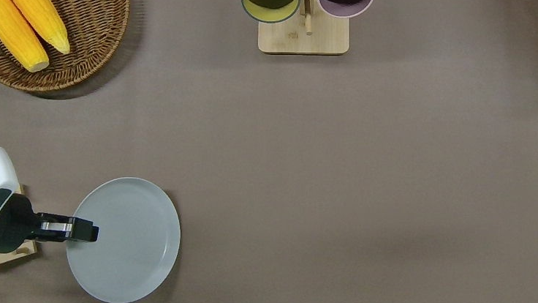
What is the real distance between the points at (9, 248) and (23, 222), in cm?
3.4
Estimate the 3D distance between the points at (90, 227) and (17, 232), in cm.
12.3
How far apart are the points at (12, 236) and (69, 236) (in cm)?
6.4
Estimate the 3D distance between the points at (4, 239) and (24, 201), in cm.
5.0
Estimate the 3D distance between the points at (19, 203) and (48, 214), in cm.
5.4
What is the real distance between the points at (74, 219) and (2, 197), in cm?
10.5
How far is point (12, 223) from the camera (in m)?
0.608
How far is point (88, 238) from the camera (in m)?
0.734
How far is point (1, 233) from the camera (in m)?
0.599
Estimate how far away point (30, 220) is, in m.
0.629
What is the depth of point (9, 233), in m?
0.608
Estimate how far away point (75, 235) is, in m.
0.662
